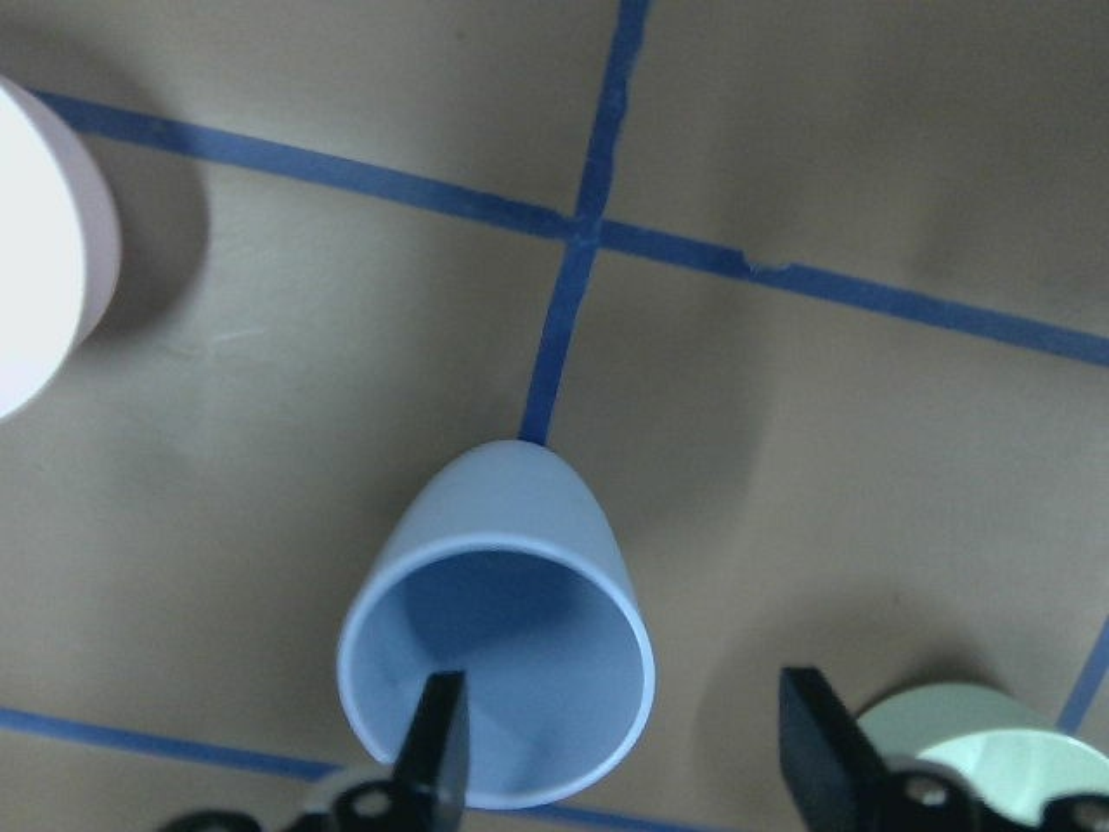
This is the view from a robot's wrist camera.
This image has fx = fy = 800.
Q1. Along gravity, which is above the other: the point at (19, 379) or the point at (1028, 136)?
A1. point at (19, 379)

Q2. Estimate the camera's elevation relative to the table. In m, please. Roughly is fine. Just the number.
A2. 0.27

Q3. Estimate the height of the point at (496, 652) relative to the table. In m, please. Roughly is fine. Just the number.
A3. 0.05

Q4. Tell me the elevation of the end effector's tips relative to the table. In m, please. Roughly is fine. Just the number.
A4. 0.14

